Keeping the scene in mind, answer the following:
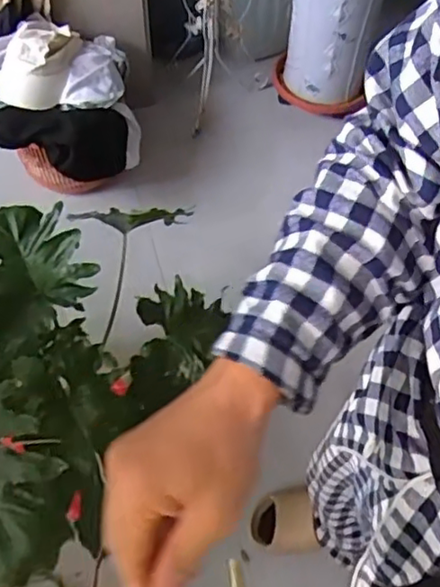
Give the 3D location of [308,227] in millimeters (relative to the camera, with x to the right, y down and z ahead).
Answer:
(57, -43, 396)

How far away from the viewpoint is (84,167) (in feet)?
4.89

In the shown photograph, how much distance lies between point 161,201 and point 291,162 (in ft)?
1.53

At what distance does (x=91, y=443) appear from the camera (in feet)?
3.06

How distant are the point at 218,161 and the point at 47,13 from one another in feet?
2.14

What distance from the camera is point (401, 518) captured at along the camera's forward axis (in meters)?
0.46

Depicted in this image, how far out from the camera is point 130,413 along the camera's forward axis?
3.218 feet

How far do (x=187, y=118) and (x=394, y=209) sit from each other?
1.58m

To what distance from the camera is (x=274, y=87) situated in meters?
1.99

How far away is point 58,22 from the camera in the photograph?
1558 millimetres

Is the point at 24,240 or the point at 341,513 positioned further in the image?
the point at 24,240

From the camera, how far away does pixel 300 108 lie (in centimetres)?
199.6

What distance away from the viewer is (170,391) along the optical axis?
105.2 centimetres

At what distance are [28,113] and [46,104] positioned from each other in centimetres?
4.9

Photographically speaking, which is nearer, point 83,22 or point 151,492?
point 151,492

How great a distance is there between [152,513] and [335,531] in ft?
2.49

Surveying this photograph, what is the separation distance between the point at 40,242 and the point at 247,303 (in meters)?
0.79

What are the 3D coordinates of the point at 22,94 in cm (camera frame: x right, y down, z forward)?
(-46.9, -47.0, 142.7)

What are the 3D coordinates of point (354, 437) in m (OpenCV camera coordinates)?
(0.121, 0.127, 0.574)

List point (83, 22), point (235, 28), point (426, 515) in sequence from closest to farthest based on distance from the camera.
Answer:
point (426, 515)
point (83, 22)
point (235, 28)

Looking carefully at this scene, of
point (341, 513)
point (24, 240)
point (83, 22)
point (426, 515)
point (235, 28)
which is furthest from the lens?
point (235, 28)

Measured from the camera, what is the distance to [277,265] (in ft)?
1.30
